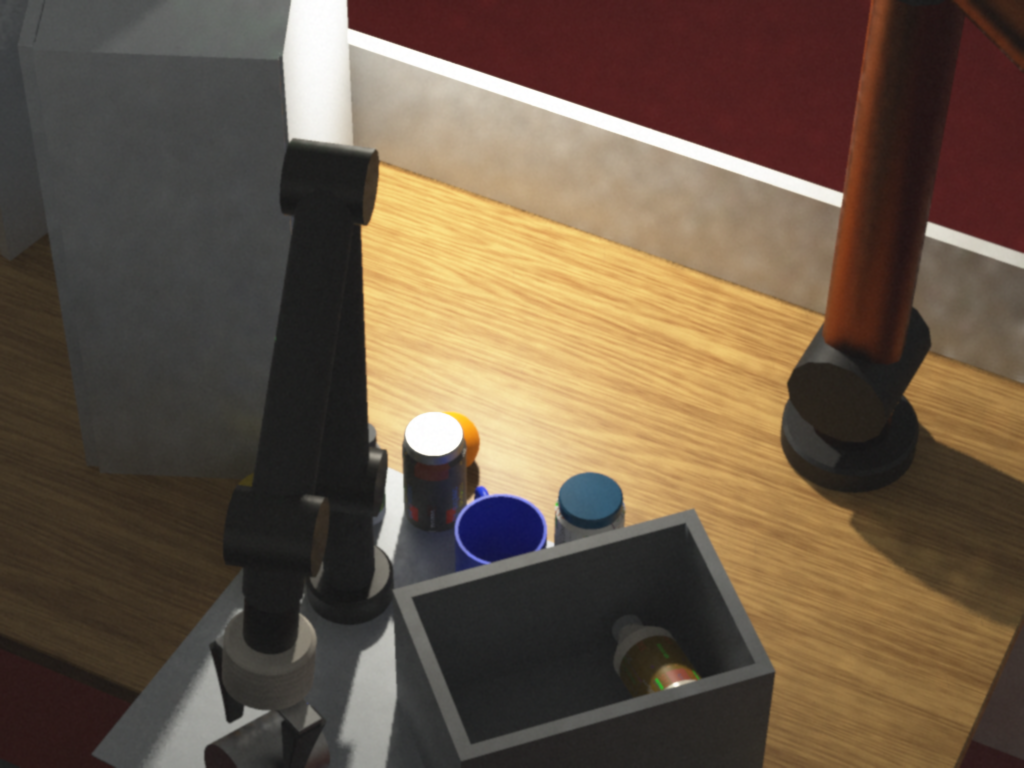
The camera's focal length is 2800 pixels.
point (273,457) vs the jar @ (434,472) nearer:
point (273,457)
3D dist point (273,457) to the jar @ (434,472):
2 feet
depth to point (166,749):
9 feet
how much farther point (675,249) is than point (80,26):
2 feet
